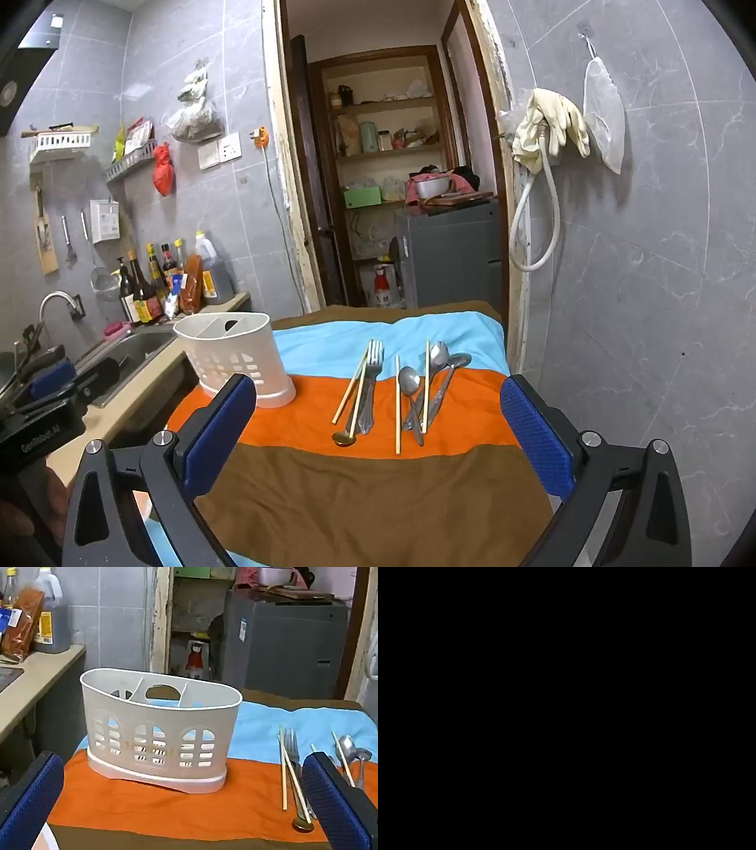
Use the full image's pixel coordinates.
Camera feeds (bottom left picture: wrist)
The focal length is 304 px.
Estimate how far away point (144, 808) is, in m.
0.331
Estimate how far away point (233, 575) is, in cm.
203.3
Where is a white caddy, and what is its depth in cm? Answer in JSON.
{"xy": [161, 728], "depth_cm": 32.3}
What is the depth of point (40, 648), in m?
0.810
